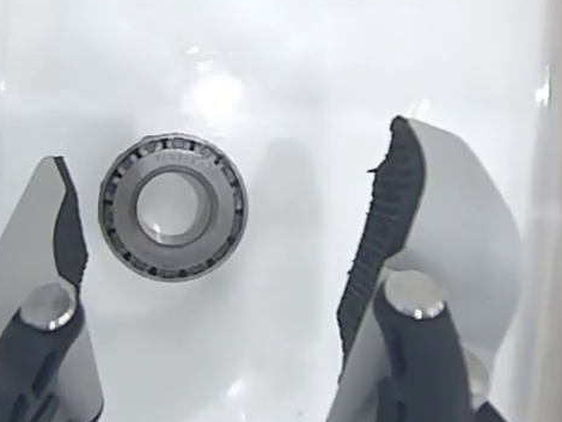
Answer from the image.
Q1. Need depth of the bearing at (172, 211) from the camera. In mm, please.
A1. It's 154 mm away.

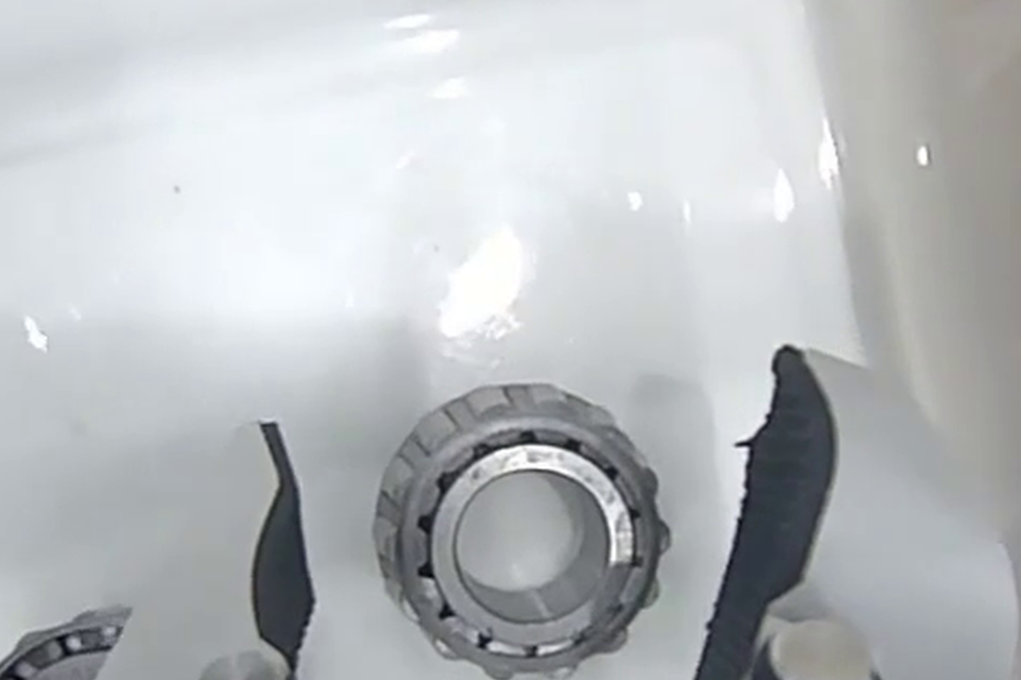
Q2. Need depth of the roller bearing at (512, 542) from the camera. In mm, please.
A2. It's 134 mm away.

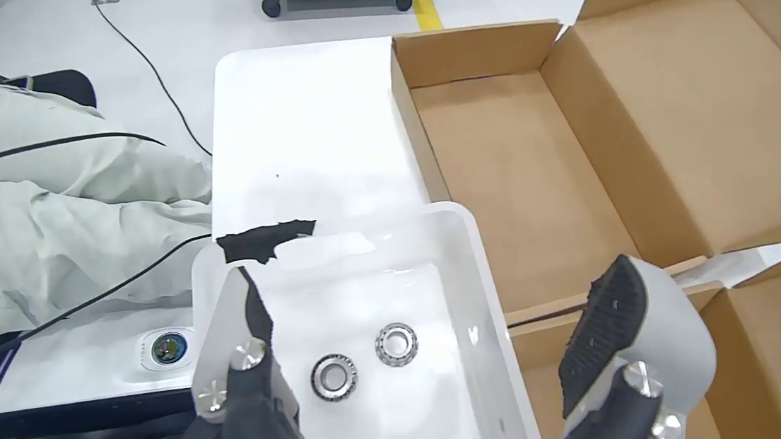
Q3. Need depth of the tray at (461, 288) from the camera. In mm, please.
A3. It's 288 mm away.

